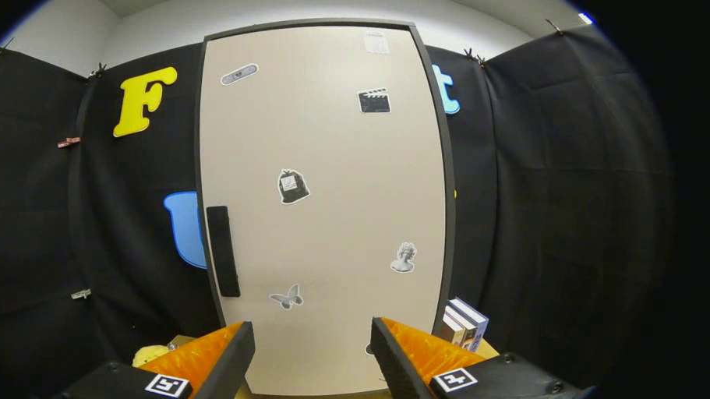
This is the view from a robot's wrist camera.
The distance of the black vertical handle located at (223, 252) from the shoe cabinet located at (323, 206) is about 16 centimetres.
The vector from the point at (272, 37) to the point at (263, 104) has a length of 15 centimetres.
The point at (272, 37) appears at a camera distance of 33 centimetres.
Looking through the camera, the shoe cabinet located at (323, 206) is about 35 centimetres away.
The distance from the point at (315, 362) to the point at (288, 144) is 42 centimetres.
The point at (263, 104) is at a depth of 33 centimetres.
